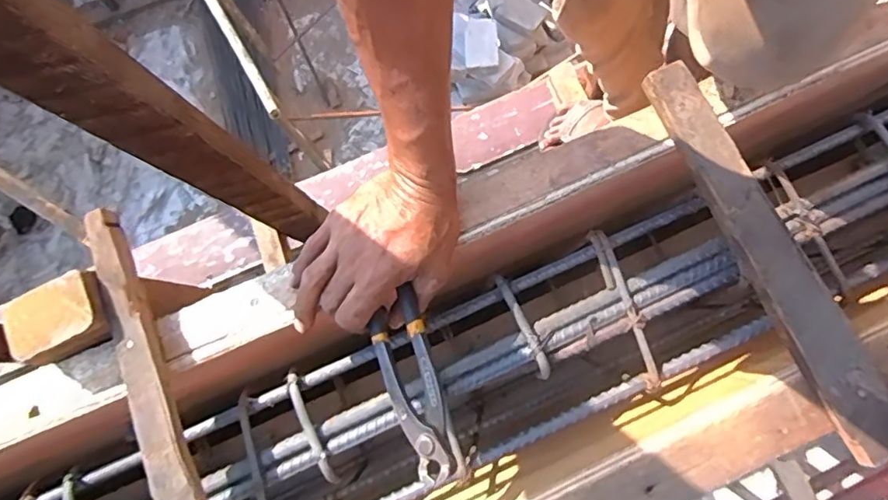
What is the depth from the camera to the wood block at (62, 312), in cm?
43.9
